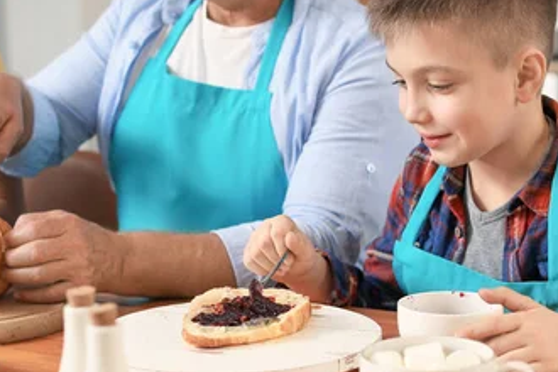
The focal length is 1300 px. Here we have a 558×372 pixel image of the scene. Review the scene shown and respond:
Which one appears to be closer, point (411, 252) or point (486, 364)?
point (486, 364)

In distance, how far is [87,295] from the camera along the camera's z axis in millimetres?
958

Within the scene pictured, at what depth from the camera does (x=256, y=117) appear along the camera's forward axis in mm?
2046

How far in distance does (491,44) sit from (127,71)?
816 millimetres

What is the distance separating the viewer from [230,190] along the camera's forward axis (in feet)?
6.83

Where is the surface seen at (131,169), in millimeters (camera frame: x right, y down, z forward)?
(-244, -26, 2153)

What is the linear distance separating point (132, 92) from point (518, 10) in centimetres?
80

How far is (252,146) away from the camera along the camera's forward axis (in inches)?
80.8

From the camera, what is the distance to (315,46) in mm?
2035

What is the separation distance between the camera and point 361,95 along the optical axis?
1.99 meters

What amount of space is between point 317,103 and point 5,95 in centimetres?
47

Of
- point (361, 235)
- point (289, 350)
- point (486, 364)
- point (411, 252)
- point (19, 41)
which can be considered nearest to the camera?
point (486, 364)

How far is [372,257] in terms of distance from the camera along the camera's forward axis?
66.9 inches

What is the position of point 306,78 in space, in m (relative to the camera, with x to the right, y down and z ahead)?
(0.04, -0.17, 2.02)

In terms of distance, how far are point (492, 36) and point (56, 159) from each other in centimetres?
94

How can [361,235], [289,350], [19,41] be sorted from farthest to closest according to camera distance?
1. [19,41]
2. [361,235]
3. [289,350]

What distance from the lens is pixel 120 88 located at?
215 cm

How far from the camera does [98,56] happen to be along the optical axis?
2.23m

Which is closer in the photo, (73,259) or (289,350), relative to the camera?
(289,350)

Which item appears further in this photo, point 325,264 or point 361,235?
point 361,235

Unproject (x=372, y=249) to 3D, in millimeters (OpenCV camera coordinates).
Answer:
(124, 84, 1716)

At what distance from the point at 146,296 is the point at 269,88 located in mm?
476

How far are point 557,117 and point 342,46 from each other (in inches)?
19.7
